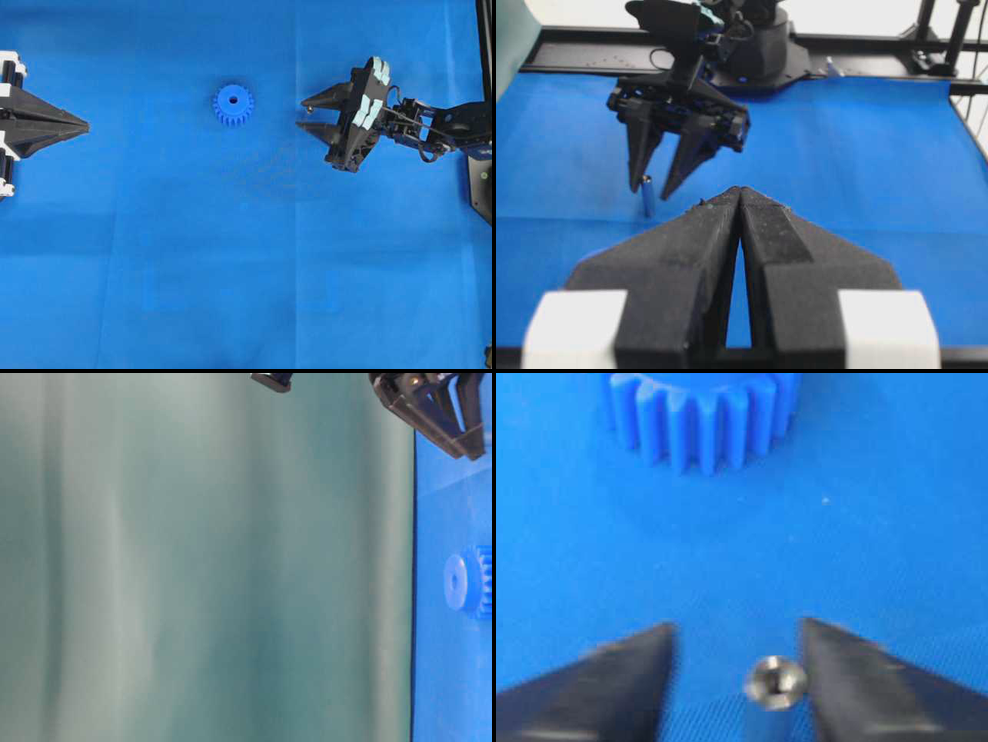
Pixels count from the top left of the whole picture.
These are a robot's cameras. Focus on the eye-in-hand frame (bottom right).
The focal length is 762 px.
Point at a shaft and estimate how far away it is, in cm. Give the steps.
Position in the image: (773, 710)
Opposite edges: (745, 705), (790, 720)
Span in the image = sqrt((790 - 745)**2 + (720 - 705)**2) = 47 px
Physical span ~ 1.0 cm
Depth = focal length * physical span / span in the image = 762 * 1.0 / 47 = 16.2 cm
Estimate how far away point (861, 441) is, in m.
0.25
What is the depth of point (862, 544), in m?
0.23
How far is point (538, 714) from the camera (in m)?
0.10
